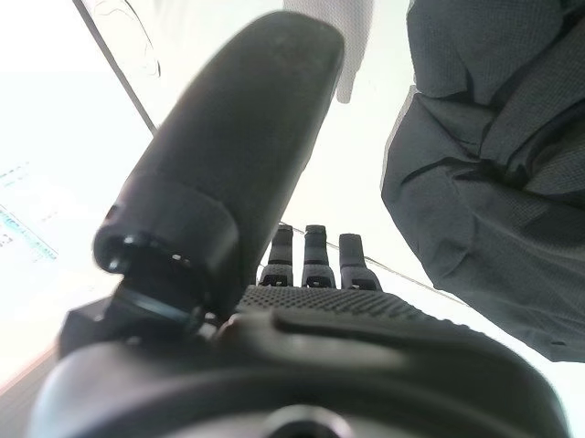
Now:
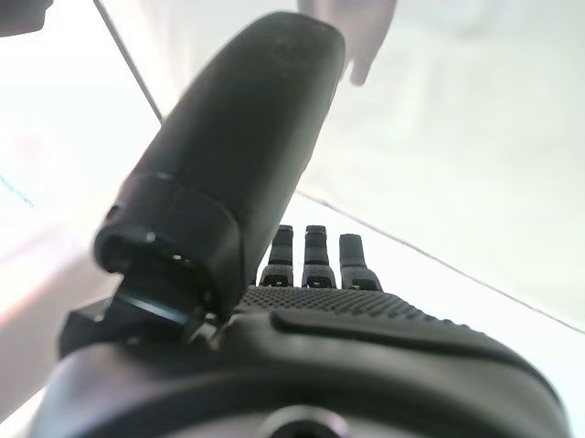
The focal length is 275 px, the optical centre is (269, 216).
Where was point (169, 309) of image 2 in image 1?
on the gripper
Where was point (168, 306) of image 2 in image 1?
on the gripper
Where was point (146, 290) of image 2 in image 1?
on the gripper
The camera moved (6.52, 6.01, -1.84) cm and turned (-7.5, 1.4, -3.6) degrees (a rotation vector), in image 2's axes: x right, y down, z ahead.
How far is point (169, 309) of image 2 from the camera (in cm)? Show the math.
Match in image 1: it moves with the camera, so can't triangulate
Depth ≈ 5.3 cm
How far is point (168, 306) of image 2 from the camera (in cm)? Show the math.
Match in image 1: it moves with the camera, so can't triangulate
Depth ≈ 5.3 cm
